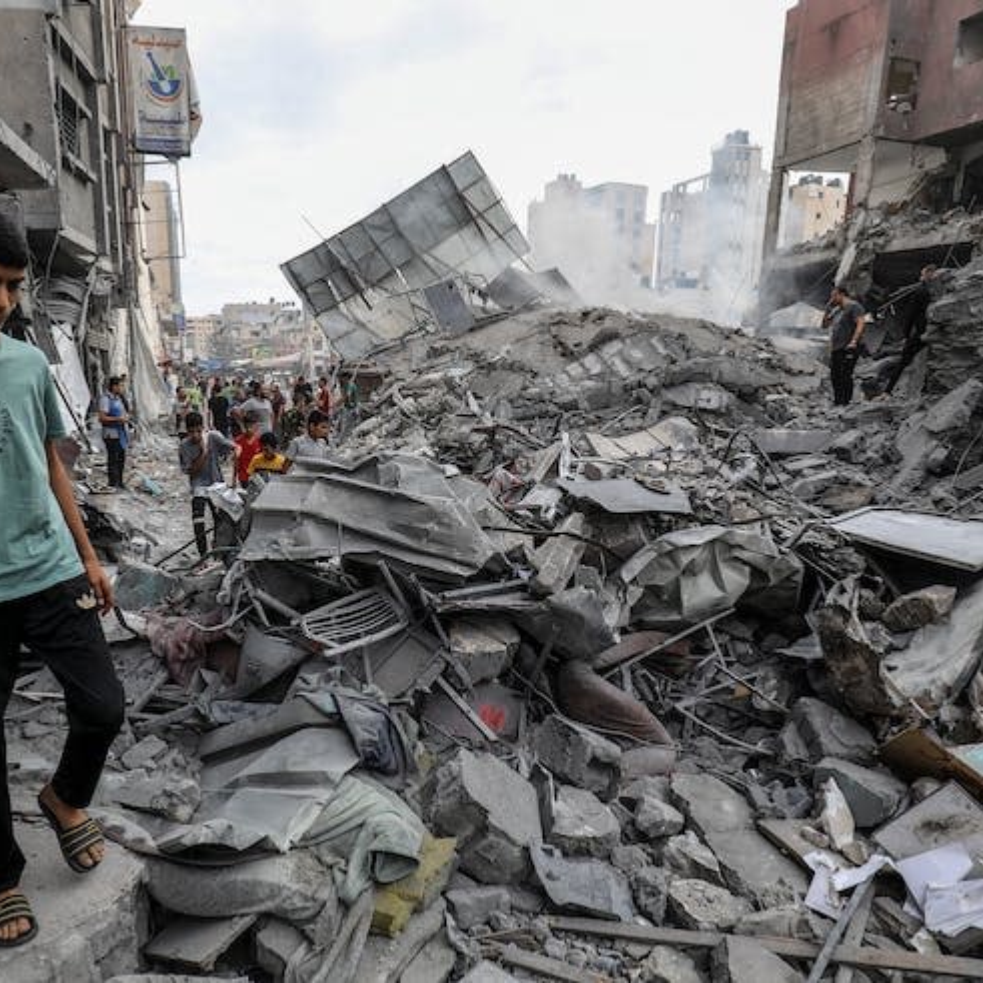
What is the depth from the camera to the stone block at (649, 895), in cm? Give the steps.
Edges: (655, 866), (655, 924)
True span across the line of sight ≈ 21.8 cm
Apparent span = 924 − 866 = 58 px
Focal length ≈ 750 px
Depth = focal length × true span / apparent span = 750 × 21.8 / 58 = 281.9 cm
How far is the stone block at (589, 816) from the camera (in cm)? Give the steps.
Edges: (548, 830), (621, 830)
True span across the line of sight ≈ 29.5 cm
Apparent span = 621 − 548 = 73 px
Depth = focal length × true span / apparent span = 750 × 29.5 / 73 = 303.1 cm
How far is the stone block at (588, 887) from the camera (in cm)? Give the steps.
Edges: (533, 874), (633, 900)
True span across the line of sight ≈ 38.1 cm
Apparent span = √((633 − 533)² + (900 − 874)²) = 103 px
Depth = focal length × true span / apparent span = 750 × 38.1 / 103 = 277.4 cm
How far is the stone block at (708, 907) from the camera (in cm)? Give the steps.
Edges: (667, 894), (750, 911)
True span across the line of sight ≈ 31.2 cm
Apparent span = √((750 − 667)² + (911 − 894)²) = 85 px
Depth = focal length × true span / apparent span = 750 × 31.2 / 85 = 275.3 cm
